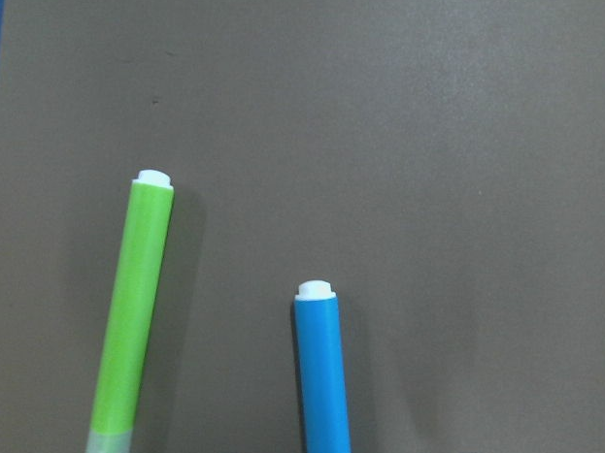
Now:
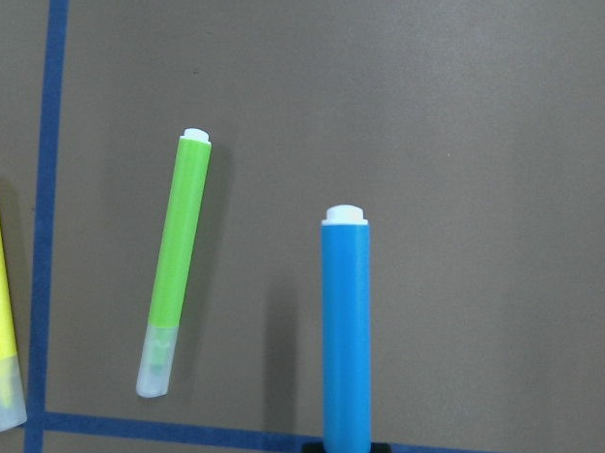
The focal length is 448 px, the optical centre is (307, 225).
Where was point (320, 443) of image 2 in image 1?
out of view
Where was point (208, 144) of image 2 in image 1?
moved
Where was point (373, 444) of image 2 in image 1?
out of view
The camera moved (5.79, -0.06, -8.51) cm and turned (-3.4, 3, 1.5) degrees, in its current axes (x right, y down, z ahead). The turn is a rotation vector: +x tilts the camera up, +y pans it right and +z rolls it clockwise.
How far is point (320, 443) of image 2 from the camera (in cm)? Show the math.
Same point in image 1: out of view, so can't triangulate
Depth by eye ≈ 13.6 cm
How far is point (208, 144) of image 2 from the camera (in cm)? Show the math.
Same point in image 1: it moved, so can't triangulate
Depth by eye ≈ 21.8 cm
